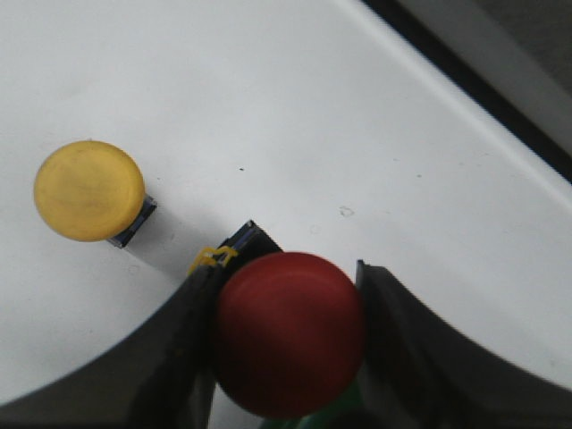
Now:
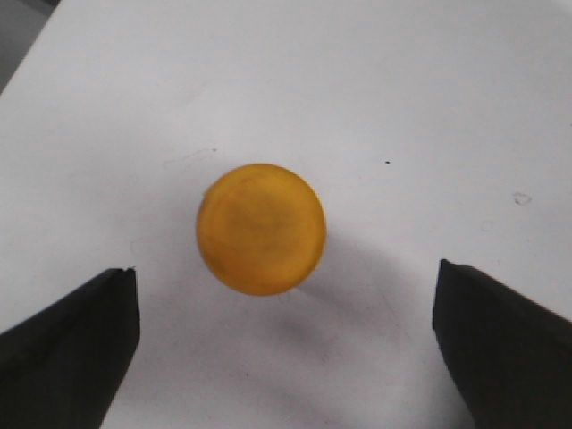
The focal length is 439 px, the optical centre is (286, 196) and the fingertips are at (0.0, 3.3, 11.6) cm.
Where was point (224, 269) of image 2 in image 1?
[51, 216]
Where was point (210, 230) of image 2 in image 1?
[44, 185]
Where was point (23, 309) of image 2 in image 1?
out of view
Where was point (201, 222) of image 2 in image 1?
[38, 179]
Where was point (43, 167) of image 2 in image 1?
out of view
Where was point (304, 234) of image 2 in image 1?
[121, 197]
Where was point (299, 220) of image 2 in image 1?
[120, 186]
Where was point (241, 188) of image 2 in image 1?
[75, 156]
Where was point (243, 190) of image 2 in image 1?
[76, 159]
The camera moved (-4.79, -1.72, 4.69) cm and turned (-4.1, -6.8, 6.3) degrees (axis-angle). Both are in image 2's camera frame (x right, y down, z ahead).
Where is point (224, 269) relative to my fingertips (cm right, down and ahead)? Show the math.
Match in image 1: (51, 216)
Lens distortion: small
With the camera's turn undone = (51, 216) rotated by (4.1, 6.8, -6.3) degrees = (116, 206)
Parallax in x = 116 - 224 = -108 px
Pixels from centre = 116 - 286 = -170 px
Depth = (focal length * move right - pixels from centre * move ahead) / parallax = (439 * (-4.79) - (-170) * 4.69) / (-108) = (-2102.81 - (-797.3)) / (-108) = -1305.51 / (-108) = 12.1 cm
Right of the camera = (x - centre x) * depth / focal length = (224 - 286) * 12.1 / 439 = -1.7 cm
Down from the camera = (y - centre y) * depth / focal length = (269 - 196) * 12.1 / 439 = 2.0 cm
Offset = (right, down, depth) - fingertips = (-1.7, 2.0, 12.1) - (0.0, 3.3, 11.6) = (-1.7, -1.3, 0.5) cm
If I closed now, would that point be between the fingertips? maybe
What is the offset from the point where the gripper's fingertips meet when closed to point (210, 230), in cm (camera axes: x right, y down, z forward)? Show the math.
Match in image 1: (44, 185)
Lens distortion: small
With the camera's turn undone = (44, 185) rotated by (4.1, 6.8, -6.3) degrees = (106, 177)
Parallax in x = 106 - 210 = -104 px
Pixels from centre = 106 - 286 = -180 px
Depth = (focal length * move right - pixels from centre * move ahead) / parallax = (439 * (-4.79) - (-180) * 4.69) / (-104) = (-2102.81 - (-844.2)) / (-104) = -1258.61 / (-104) = 12.1 cm
Right of the camera = (x - centre x) * depth / focal length = (210 - 286) * 12.1 / 439 = -2.1 cm
Down from the camera = (y - centre y) * depth / focal length = (230 - 196) * 12.1 / 439 = 0.9 cm
Offset = (right, down, depth) - fingertips = (-2.1, 0.9, 12.1) - (0.0, 3.3, 11.6) = (-2.1, -2.4, 0.5) cm
If I closed now, would that point be between the fingertips? no
